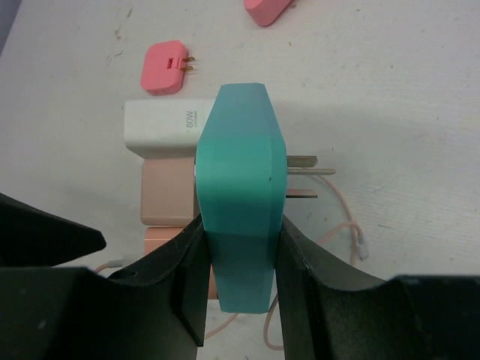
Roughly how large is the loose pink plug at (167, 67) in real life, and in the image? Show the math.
Real size ≈ 6.7 cm
Endpoints: (162, 93), (173, 40)
Size in the image = √((173 − 162)² + (93 − 40)²) = 54 px
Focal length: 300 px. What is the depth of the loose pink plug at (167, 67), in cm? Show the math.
Distance = focal length × real size ÷ size in the image = 300 × 6.7 ÷ 54 = 37.2 cm
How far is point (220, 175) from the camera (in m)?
0.099
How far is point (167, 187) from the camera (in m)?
0.168
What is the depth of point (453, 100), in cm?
24.4
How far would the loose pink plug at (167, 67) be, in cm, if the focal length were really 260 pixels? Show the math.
Distance = focal length × real size ÷ size in the image = 260 × 6.7 ÷ 54 = 32.3 cm
